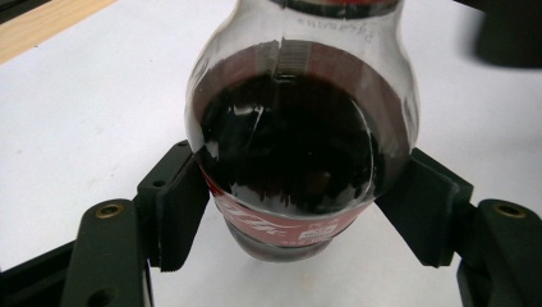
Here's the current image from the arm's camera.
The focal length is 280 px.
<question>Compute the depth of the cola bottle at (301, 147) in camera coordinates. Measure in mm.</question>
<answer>69 mm.</answer>
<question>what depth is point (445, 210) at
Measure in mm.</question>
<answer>77 mm.</answer>
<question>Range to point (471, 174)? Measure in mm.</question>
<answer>240 mm.</answer>
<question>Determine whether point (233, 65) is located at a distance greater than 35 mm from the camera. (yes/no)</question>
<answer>Yes.</answer>
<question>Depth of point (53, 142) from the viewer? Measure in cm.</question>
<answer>23.3 cm.</answer>
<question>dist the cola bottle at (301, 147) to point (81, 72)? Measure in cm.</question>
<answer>29.3 cm.</answer>
